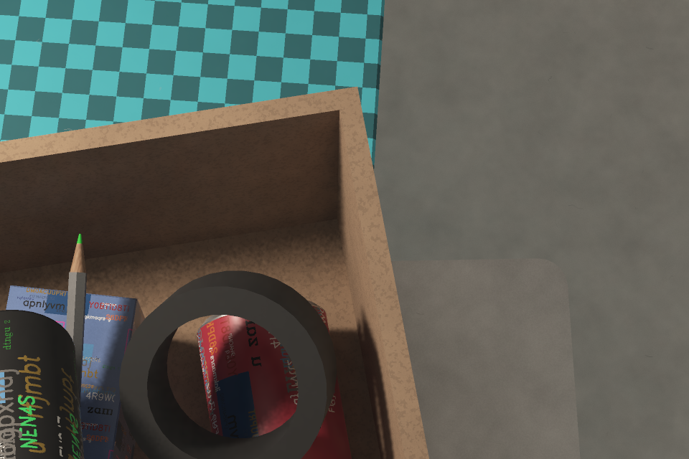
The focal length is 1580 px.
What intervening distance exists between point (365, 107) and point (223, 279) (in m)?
0.23

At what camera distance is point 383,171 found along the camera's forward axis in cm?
162.3

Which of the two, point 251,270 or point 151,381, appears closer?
point 151,381

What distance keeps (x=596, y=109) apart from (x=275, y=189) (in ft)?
2.70

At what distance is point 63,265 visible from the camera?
94.5cm

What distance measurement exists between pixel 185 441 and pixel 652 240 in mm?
896

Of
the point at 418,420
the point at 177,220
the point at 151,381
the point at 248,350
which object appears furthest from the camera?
the point at 177,220

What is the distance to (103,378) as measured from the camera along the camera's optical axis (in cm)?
84.4

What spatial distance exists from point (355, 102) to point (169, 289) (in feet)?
0.67

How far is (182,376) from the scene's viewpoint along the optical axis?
92.4cm

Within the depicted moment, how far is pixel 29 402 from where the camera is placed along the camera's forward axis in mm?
733

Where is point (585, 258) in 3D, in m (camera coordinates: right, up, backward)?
(0.243, -0.029, -1.595)

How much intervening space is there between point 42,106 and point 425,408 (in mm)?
303

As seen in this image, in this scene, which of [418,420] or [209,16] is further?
[209,16]

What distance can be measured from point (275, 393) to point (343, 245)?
126mm

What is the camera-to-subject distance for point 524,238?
5.253 ft

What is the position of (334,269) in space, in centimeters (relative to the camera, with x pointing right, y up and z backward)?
(-0.6, -2.4, -94.6)

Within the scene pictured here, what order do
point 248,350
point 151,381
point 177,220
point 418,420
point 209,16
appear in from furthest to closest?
1. point 209,16
2. point 177,220
3. point 248,350
4. point 151,381
5. point 418,420

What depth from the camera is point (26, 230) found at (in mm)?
884

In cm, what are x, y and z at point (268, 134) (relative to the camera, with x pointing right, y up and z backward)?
(-3.9, 4.9, -81.3)

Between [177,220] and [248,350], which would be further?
[177,220]

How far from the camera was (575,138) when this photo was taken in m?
1.64

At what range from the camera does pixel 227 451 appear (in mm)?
810
